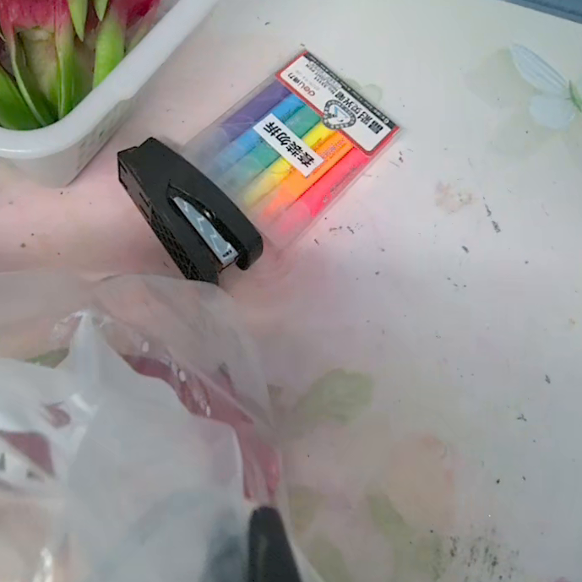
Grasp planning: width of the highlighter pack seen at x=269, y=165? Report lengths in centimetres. 10.0 centimetres
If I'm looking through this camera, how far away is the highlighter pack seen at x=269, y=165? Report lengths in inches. 15.6 inches
